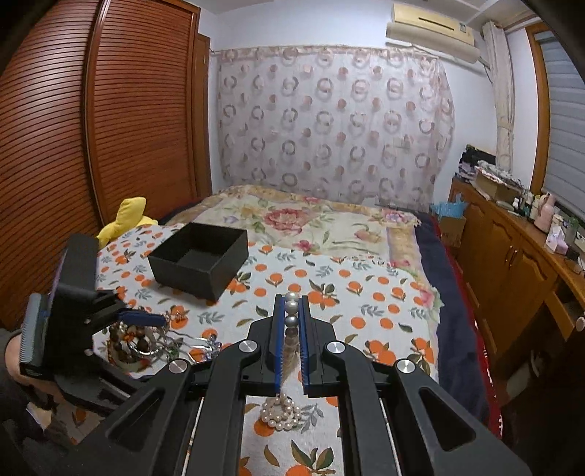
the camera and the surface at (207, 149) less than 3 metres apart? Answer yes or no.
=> yes
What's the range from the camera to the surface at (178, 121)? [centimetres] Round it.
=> 107 centimetres
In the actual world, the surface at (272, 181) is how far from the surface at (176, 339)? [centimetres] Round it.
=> 215 centimetres
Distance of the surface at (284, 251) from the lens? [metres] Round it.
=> 0.44 metres
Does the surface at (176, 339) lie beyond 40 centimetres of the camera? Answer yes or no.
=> no
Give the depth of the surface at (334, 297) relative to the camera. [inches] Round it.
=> 13 inches
